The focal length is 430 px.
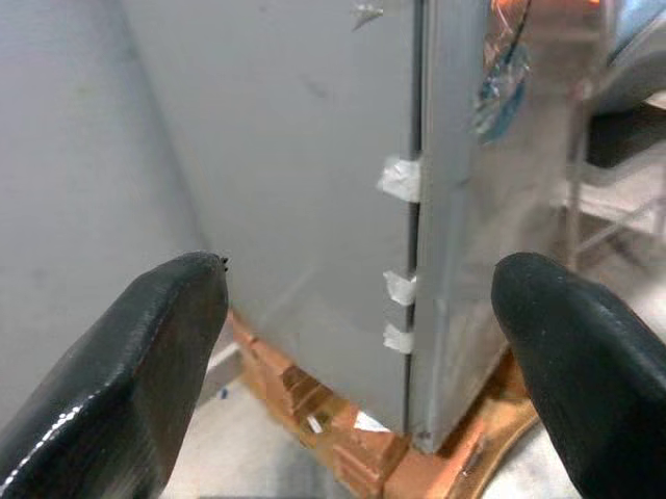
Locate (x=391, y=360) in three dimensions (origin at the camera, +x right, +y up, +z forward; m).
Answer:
(0.066, -0.132, 0.509)

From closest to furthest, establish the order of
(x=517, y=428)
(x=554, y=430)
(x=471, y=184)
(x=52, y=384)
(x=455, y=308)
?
(x=52, y=384) → (x=554, y=430) → (x=471, y=184) → (x=455, y=308) → (x=517, y=428)

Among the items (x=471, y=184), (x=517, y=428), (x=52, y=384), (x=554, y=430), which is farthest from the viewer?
(x=517, y=428)

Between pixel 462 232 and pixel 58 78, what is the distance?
0.524 meters

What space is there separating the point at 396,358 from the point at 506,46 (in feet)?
1.119

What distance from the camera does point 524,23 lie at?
0.304 metres

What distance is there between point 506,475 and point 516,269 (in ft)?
2.713

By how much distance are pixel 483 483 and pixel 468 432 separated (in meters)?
0.087

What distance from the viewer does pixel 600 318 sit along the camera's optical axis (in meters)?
0.067

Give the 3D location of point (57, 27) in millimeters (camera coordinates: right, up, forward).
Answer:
(-336, 269, 508)

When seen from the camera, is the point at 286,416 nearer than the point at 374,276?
No

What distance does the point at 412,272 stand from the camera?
0.401m

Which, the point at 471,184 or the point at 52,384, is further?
the point at 471,184

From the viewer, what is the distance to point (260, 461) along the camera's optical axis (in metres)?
0.828

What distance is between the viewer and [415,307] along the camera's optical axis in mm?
425

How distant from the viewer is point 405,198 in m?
0.349

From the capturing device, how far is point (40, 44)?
502 mm

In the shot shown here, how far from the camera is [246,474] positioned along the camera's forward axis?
2.658ft

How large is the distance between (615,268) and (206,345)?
1310mm

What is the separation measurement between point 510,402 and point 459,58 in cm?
76.0

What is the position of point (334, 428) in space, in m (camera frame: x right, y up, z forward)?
(-0.004, -0.293, 0.695)

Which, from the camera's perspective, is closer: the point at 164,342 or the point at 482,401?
the point at 164,342

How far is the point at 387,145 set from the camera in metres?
0.331
